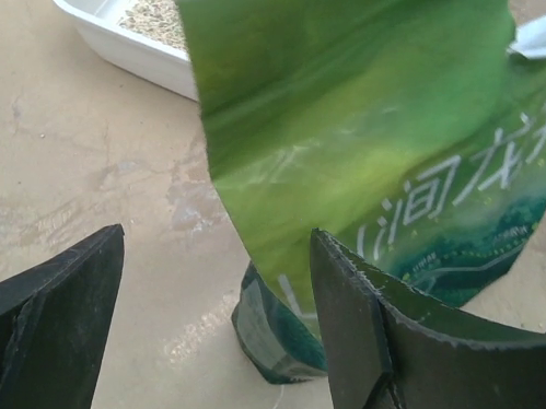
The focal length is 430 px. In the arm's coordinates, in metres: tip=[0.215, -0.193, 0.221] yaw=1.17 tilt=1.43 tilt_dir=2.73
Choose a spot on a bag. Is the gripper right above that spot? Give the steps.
Bag: pixel (376, 114)
Spot straight below the gripper: (217, 355)
Offset right in the picture: about 0.056 m
Offset up in the picture: about 0.037 m
Picture right, in the arm's axes = (cos(yaw), sin(yaw)) = (cos(1.17), sin(1.17)) = (0.390, 0.921)
Picture up, in the arm's axes = (-sin(yaw), cos(yaw)) = (-0.921, 0.390)
Move = offset right * picture right + offset up * picture up = 0.056 * (0.390, 0.921) + 0.037 * (-0.921, 0.390) = (-0.012, 0.066) m
Target = tip + move = (0.215, -0.193) + (-0.012, 0.066) = (0.203, -0.127) m
Distance to move = sqrt((-0.012)^2 + 0.066^2) = 0.067 m
Lined up (within 0.02 m)? 0.067 >= 0.02, so no
